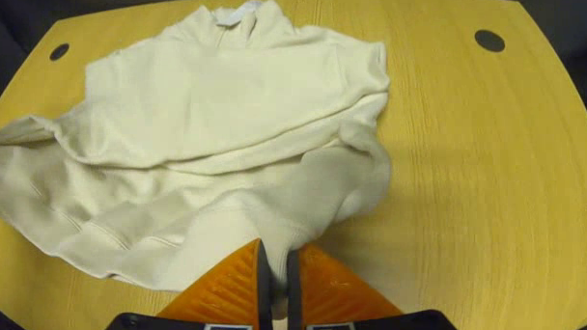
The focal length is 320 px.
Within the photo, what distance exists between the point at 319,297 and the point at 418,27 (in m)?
0.479

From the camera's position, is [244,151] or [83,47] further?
[83,47]

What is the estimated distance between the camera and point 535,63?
0.371 metres

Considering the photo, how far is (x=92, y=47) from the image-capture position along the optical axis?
48.0 cm

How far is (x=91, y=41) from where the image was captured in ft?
1.617

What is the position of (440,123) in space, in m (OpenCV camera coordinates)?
(0.183, -0.050, 0.351)

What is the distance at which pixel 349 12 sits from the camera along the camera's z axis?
45.2 centimetres

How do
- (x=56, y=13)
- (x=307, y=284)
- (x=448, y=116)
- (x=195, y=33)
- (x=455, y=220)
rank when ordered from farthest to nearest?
1. (x=56, y=13)
2. (x=195, y=33)
3. (x=448, y=116)
4. (x=455, y=220)
5. (x=307, y=284)

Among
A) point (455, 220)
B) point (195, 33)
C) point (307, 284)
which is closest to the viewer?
point (307, 284)

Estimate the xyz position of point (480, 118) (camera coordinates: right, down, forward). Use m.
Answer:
(0.244, -0.056, 0.346)

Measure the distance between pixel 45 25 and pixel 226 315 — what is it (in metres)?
0.942

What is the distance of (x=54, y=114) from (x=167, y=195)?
0.312 meters

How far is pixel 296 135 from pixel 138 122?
0.623 ft

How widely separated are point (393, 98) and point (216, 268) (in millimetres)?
329

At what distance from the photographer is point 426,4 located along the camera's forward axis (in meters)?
0.447

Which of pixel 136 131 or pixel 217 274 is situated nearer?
pixel 217 274

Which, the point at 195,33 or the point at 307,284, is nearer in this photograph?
the point at 307,284

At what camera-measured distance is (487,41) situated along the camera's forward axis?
0.398 metres

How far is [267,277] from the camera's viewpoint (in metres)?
0.121

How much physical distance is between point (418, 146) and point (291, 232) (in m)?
0.251

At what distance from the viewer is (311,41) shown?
409 millimetres

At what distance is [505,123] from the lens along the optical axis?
0.339 metres

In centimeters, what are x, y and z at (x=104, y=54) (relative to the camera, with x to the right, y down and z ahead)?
(-35.6, -21.7, 46.5)
